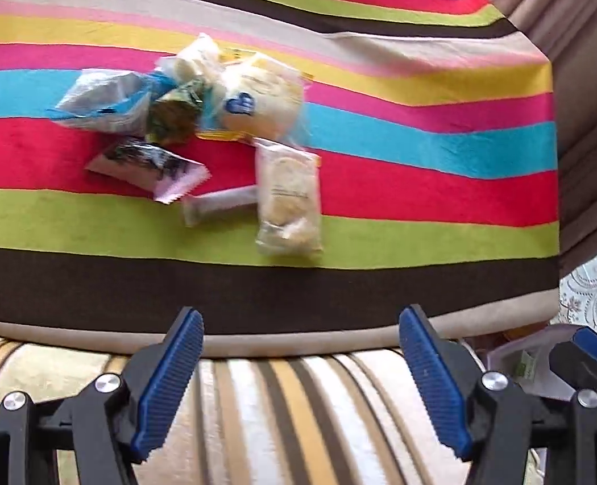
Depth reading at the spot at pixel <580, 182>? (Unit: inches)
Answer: 27.0 inches
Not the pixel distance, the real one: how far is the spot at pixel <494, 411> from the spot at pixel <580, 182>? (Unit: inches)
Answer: 37.3 inches
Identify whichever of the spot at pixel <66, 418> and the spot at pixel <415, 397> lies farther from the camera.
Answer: The spot at pixel <415, 397>
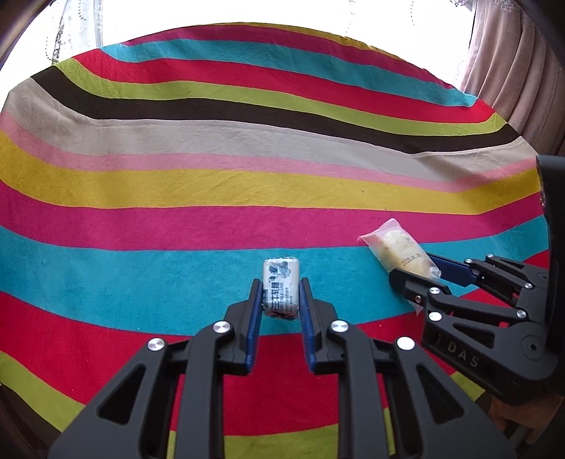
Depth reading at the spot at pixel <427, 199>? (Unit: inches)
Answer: 9.2 inches
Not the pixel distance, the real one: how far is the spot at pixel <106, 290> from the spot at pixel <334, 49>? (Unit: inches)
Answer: 19.7 inches
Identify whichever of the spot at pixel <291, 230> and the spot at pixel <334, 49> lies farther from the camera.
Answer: The spot at pixel <334, 49>
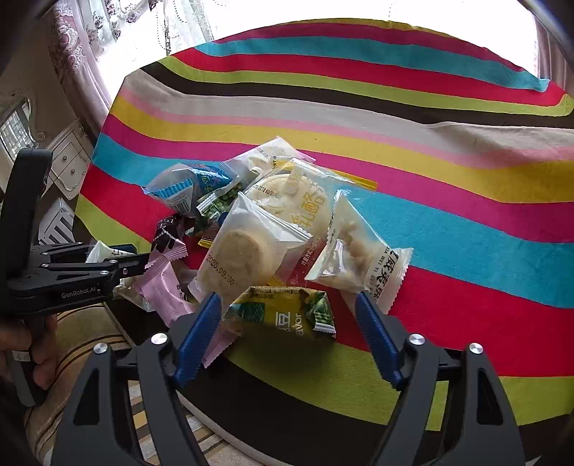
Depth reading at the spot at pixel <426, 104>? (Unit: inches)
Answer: 9.7 inches
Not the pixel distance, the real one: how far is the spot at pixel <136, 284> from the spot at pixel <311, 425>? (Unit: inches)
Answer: 6.0 inches
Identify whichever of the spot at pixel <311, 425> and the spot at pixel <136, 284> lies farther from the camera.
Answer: The spot at pixel <136, 284>
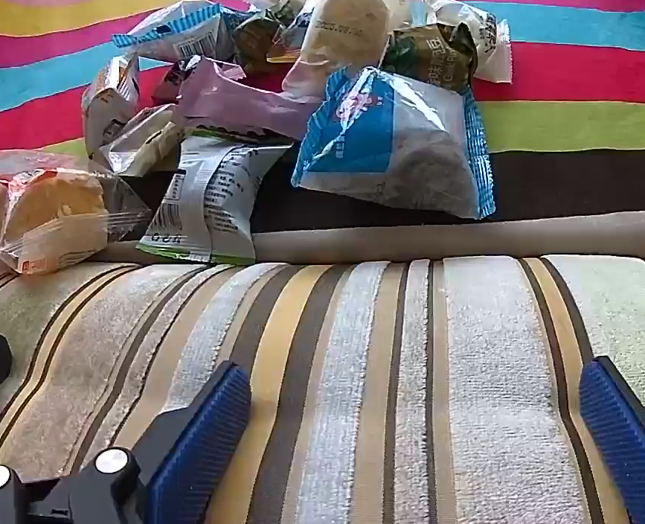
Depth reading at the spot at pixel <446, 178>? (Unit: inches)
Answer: 7.0 inches
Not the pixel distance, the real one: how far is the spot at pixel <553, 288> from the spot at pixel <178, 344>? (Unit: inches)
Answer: 4.8 inches
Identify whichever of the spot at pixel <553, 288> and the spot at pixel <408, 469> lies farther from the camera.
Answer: The spot at pixel <553, 288>
